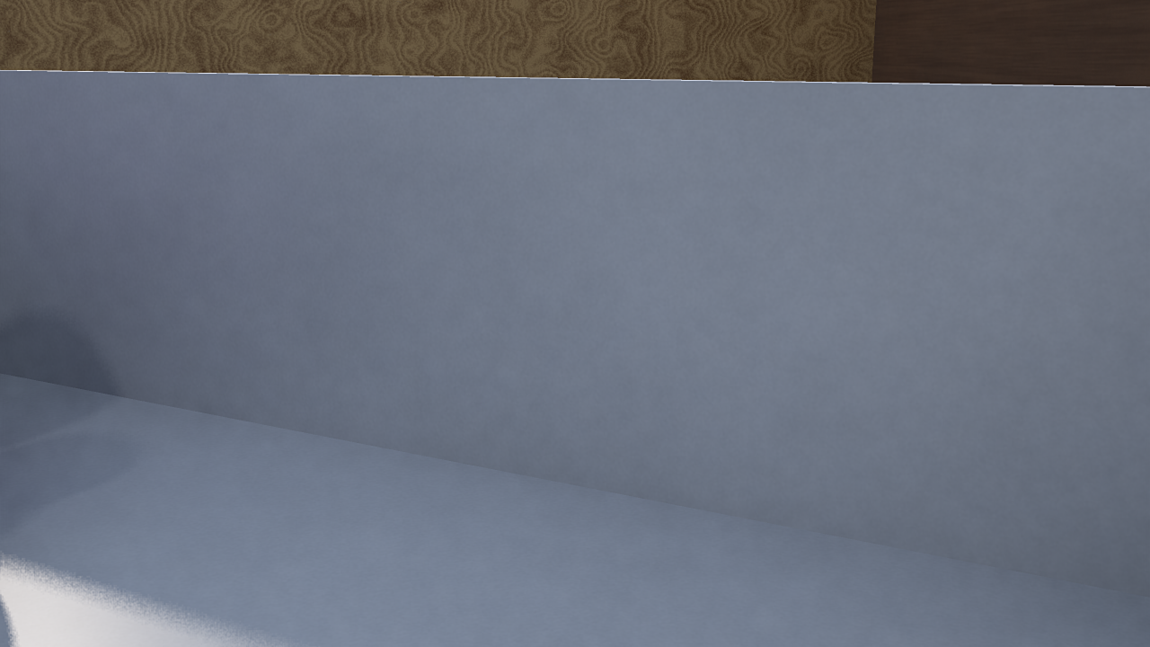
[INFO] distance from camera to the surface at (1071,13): 105.9 cm
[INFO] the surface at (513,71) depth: 126.3 cm
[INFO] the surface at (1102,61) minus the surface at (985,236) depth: 85.0 cm
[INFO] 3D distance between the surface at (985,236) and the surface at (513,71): 112.5 cm
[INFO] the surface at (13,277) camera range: 28.2 cm
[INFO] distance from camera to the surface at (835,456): 19.2 cm
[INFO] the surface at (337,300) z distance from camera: 23.6 cm
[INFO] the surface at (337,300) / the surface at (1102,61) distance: 95.8 cm
